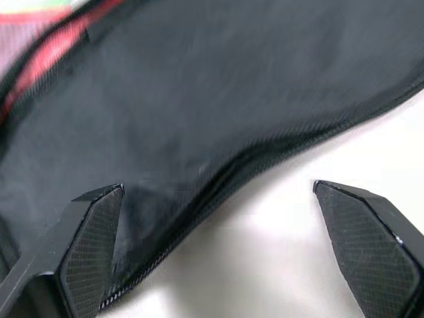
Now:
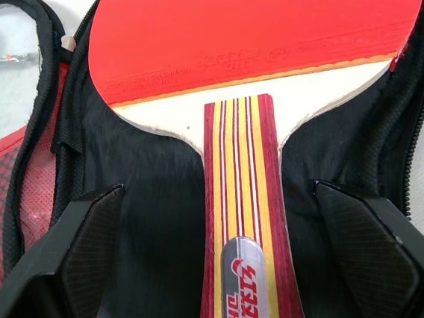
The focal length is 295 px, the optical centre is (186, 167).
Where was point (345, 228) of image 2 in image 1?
on the gripper
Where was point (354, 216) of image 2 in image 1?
on the gripper
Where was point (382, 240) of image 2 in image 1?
on the gripper
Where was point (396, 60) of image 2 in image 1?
out of view
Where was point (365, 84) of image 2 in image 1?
out of view
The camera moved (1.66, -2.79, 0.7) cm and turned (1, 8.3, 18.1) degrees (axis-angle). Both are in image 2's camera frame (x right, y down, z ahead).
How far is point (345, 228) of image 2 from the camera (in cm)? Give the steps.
Same point in image 1: it moves with the camera, so can't triangulate
Depth: about 8.1 cm
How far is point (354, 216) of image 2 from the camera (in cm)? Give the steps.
Same point in image 1: it moves with the camera, so can't triangulate
Depth: about 7.8 cm
